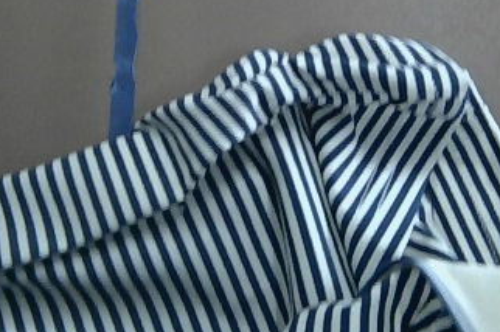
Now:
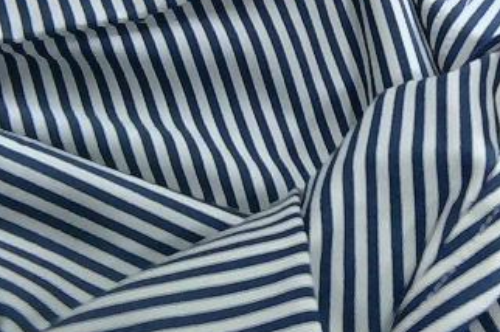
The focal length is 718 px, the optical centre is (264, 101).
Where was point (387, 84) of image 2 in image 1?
[303, 299]
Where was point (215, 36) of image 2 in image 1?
[148, 255]
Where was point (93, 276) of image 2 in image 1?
out of view
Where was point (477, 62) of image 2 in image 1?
[377, 288]
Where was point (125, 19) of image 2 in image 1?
[66, 248]
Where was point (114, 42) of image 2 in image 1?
[58, 269]
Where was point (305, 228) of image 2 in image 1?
out of view
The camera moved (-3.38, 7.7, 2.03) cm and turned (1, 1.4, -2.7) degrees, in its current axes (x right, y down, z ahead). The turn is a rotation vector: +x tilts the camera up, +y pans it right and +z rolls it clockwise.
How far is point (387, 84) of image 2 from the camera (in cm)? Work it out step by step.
Same point in image 1: (303, 299)
Lens distortion: small
With the camera's turn undone = (303, 299) rotated by (-1, -1.4, 2.7) degrees = (276, 314)
Shift in y = 314 - 84 = 230 px
Pixels from centre = 314 - 101 = 213 px
Depth = (focal length * move down - pixels from centre * move ahead) / shift = (718 * 7.7 - 213 * 2.03) / 230 = (5528.6 - 432.39) / 230 = 5096.21 / 230 = 22.2 cm
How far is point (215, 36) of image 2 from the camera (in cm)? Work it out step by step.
Same point in image 1: (148, 255)
Lens distortion: small
With the camera's turn undone = (148, 255) rotated by (-1, -1.4, 2.7) degrees = (122, 263)
Shift in y = 263 - 36 = 227 px
Pixels from centre = 263 - 101 = 162 px
Depth = (focal length * move down - pixels from centre * move ahead) / shift = (718 * 7.7 - 162 * 2.03) / 227 = (5528.6 - 328.86) / 227 = 5199.74 / 227 = 22.9 cm
